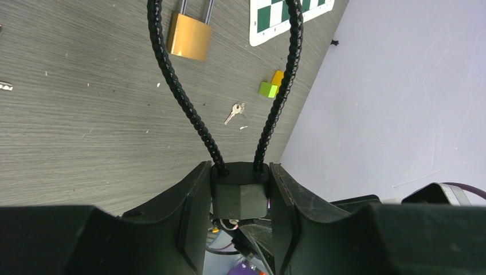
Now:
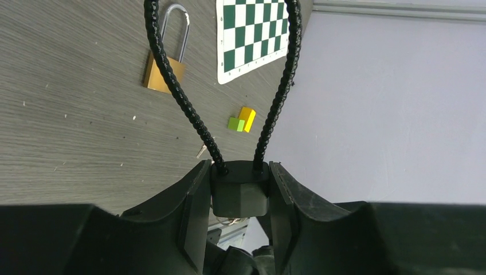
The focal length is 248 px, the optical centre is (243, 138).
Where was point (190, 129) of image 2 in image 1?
[218, 95]
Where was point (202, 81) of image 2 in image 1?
[232, 43]
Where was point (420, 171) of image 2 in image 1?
[476, 151]
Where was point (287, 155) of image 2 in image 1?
[322, 122]
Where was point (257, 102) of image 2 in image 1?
hidden
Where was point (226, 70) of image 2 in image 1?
[259, 30]
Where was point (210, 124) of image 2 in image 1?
[239, 90]
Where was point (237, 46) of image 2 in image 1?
[273, 1]
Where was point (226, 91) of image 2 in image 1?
[259, 54]
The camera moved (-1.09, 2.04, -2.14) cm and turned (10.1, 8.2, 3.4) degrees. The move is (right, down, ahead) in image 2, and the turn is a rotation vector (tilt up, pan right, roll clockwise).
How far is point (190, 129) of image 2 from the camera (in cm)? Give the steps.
In image 1: (218, 95)
Lens distortion: small
With the camera's turn undone = (218, 95) rotated by (-10.1, -8.2, -3.4) degrees = (181, 141)
Parallax in y = 141 - 129 = 12 px
Pixels from centre = 141 - 138 = 3 px
Depth = (focal length * move down - pixels from centre * move ahead) / parallax = (248 * 2.04 - 3 * (-2.14)) / 12 = (505.92 - (-6.42)) / 12 = 512.34 / 12 = 42.7 cm
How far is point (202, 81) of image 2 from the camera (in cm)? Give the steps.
In image 1: (232, 43)
Lens distortion: small
With the camera's turn undone = (232, 43) rotated by (-10.1, -8.2, -3.4) degrees = (193, 91)
Parallax in y = 91 - 81 = 10 px
Pixels from centre = 91 - 138 = -47 px
Depth = (focal length * move down - pixels from centre * move ahead) / parallax = (248 * 2.04 - (-47) * (-2.14)) / 10 = (505.92 - 100.58) / 10 = 405.34 / 10 = 40.5 cm
